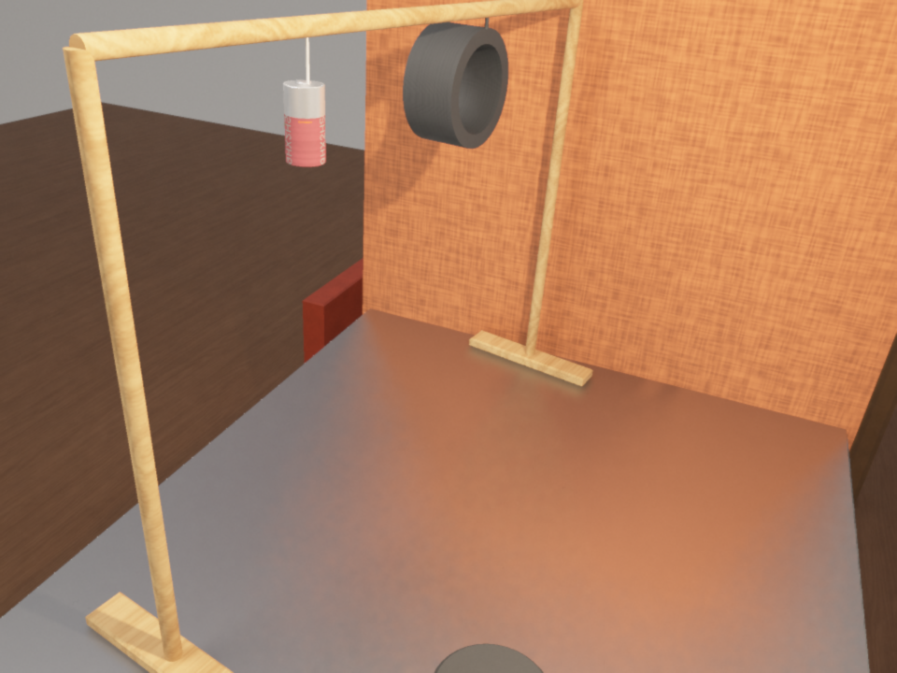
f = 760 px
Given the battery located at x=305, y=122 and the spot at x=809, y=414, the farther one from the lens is the spot at x=809, y=414.
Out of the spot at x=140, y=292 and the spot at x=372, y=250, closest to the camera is the spot at x=372, y=250.
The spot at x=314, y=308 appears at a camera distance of 77.1 inches.
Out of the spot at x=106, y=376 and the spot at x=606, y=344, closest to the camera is the spot at x=606, y=344.
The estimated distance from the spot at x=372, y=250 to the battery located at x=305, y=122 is 21.4 inches.
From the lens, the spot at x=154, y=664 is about 21.1 inches away.
